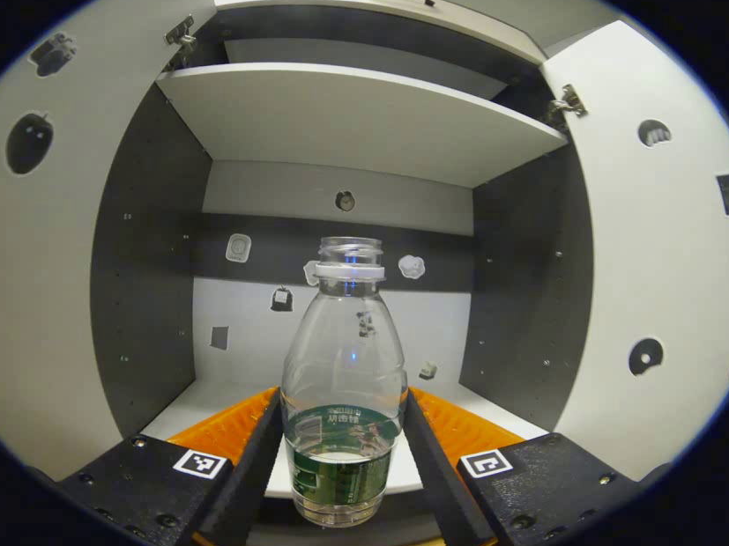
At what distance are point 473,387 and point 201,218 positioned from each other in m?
0.570

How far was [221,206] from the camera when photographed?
0.396m

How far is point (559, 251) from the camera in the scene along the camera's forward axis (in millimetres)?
294

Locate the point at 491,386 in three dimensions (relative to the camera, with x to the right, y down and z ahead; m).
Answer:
(0.211, 0.210, 0.396)

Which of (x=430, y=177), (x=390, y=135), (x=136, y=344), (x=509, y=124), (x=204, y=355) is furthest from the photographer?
(x=430, y=177)

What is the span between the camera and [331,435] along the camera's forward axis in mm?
103

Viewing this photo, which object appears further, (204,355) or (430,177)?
(430,177)

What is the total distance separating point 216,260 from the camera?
15.53 inches

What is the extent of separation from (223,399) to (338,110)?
0.474 meters

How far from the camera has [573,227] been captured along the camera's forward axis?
26.8cm

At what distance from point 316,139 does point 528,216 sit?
326mm

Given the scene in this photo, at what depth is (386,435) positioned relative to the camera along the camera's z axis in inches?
4.39

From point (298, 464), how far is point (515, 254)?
405 mm

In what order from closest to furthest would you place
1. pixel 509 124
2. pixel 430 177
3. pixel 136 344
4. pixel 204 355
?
pixel 136 344, pixel 509 124, pixel 204 355, pixel 430 177

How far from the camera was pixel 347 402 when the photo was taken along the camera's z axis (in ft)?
0.350

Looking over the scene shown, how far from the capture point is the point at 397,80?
21.2 cm

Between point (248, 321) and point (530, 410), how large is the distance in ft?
1.455

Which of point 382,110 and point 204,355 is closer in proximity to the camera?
point 382,110

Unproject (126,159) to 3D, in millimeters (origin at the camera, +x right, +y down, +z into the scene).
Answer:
(-207, -113, 161)

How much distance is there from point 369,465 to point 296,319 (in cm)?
33.8

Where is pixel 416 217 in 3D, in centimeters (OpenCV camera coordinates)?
(9.1, -10.9, 47.3)

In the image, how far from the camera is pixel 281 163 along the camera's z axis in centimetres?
41.8

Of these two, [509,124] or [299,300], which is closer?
[509,124]
